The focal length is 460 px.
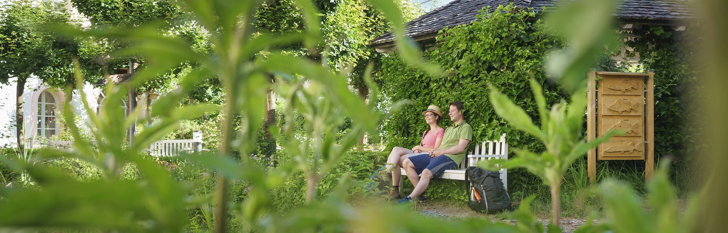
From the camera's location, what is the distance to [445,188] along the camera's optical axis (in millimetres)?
5734

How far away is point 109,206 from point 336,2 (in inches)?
465

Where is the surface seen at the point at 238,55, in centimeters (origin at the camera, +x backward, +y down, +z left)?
(-30, -4, 8)

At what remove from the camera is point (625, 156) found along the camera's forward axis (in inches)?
214

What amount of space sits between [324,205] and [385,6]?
0.13 meters

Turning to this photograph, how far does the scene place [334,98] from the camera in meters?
0.27

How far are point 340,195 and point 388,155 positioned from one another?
673cm

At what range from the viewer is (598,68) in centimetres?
614

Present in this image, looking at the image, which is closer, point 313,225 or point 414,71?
point 313,225

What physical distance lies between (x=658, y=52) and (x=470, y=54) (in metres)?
2.69

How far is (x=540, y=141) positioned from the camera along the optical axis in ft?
17.5

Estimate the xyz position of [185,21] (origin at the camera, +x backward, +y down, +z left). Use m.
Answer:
(-0.32, -0.07, 0.12)

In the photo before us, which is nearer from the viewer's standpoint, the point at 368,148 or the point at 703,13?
the point at 703,13

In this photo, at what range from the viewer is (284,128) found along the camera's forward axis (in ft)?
1.87

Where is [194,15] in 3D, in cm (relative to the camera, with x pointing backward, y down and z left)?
(-32, -7, 12)

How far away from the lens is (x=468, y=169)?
4859 millimetres

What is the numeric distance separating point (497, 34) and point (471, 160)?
1563 mm

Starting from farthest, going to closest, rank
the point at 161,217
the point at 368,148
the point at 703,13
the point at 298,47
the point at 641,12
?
1. the point at 298,47
2. the point at 641,12
3. the point at 368,148
4. the point at 161,217
5. the point at 703,13

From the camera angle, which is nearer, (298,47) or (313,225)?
(313,225)

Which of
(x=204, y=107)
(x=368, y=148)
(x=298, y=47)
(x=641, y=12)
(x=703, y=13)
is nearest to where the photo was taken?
(x=703, y=13)

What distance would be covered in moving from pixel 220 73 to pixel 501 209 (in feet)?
15.1

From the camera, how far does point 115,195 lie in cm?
24

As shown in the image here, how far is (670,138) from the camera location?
19.9 ft
